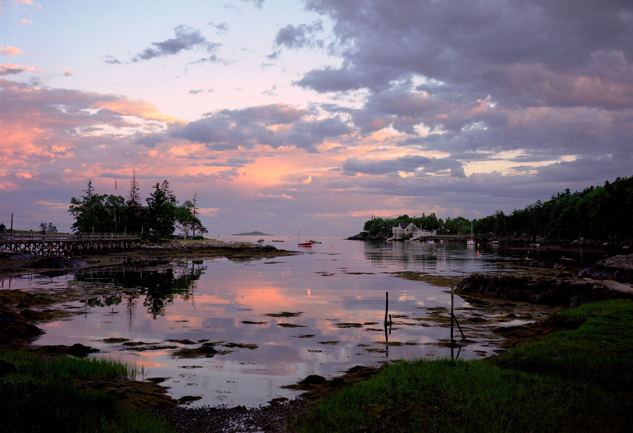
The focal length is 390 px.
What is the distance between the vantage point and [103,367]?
14219mm

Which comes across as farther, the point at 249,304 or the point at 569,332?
the point at 249,304

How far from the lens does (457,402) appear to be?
10.9 m

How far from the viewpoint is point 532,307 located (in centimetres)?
3072

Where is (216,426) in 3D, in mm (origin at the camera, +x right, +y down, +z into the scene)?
(-2742, 5747, 10805)

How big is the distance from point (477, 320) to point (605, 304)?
23.6 ft

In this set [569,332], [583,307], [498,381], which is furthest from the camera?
[583,307]

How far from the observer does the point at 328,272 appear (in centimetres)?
6344

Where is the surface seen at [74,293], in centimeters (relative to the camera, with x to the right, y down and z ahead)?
(-2171, 686, 3541)

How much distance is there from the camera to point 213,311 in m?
29.9

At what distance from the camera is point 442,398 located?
10984mm

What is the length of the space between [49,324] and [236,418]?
18.4 m

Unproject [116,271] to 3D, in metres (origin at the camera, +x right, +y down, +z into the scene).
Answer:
(-28.19, 7.76, 55.72)

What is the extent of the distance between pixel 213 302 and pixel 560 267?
52590 millimetres

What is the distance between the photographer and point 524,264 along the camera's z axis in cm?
7025

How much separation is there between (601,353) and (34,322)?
95.7 ft

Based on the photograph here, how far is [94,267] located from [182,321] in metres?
43.3

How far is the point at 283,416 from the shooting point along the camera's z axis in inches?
451

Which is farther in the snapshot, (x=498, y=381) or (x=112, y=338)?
(x=112, y=338)

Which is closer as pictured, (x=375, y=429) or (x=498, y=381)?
(x=375, y=429)

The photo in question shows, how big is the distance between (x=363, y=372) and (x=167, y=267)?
57.2m

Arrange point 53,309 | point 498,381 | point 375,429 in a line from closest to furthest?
point 375,429 < point 498,381 < point 53,309

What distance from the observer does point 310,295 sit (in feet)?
128
